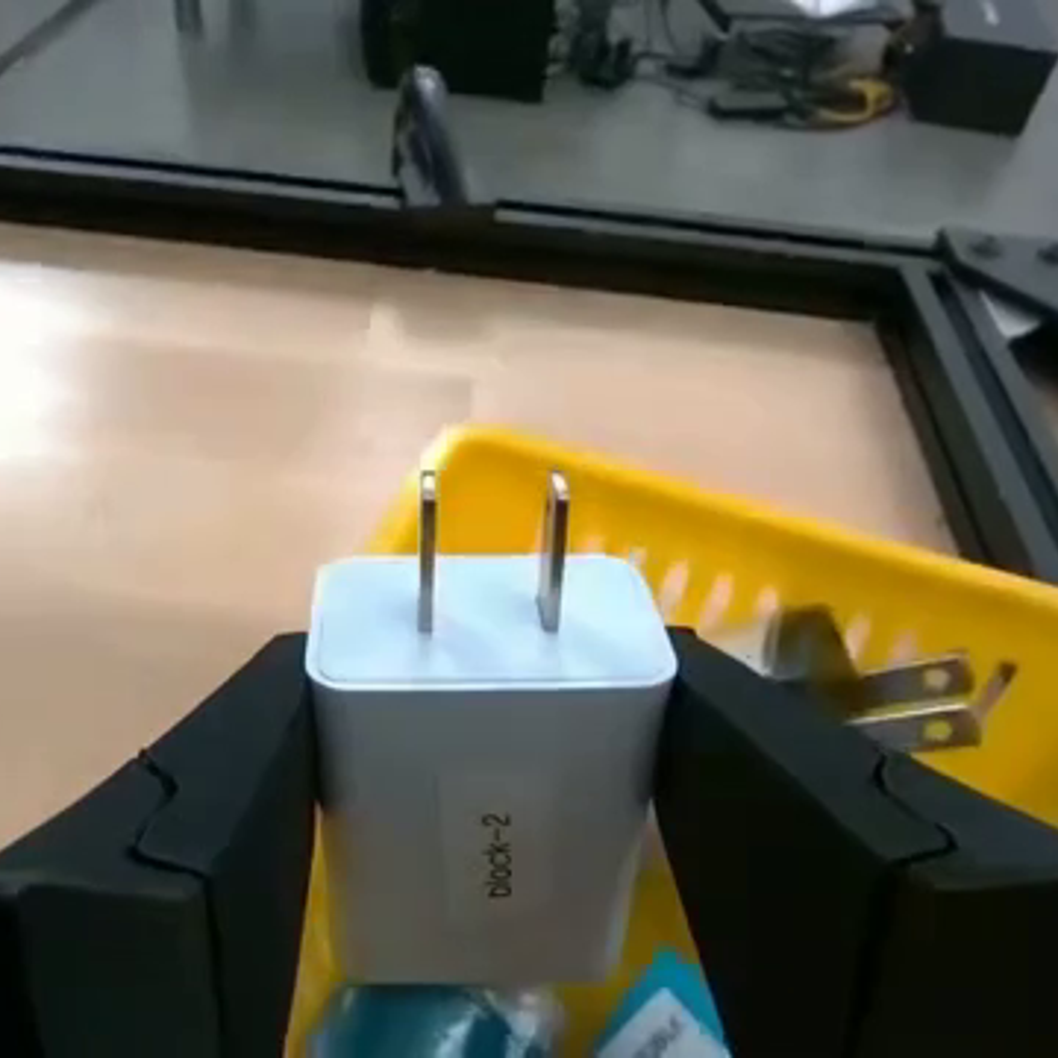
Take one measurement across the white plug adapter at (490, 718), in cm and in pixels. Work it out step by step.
True span ≈ 4.9 cm
Edges: (490, 556), (490, 983)
Span in pixels = 983 − 556 = 427 px
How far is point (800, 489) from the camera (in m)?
0.231
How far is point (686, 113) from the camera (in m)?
2.549
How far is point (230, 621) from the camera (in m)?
0.196
